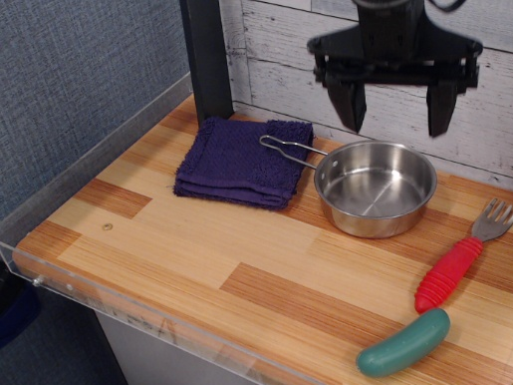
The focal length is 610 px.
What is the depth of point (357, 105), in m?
0.401
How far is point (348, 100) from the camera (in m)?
0.383
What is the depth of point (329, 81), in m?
0.372
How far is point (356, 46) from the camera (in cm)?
36.0
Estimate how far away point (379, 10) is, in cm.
31.0
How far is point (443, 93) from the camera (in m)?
0.358
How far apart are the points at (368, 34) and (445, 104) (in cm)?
6.6
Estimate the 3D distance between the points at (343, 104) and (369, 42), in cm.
5.4
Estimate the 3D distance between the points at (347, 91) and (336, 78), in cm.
1.1
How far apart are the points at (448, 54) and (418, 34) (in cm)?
2.5
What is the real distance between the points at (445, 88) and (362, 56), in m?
0.052
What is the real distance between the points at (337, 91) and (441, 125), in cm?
7.0
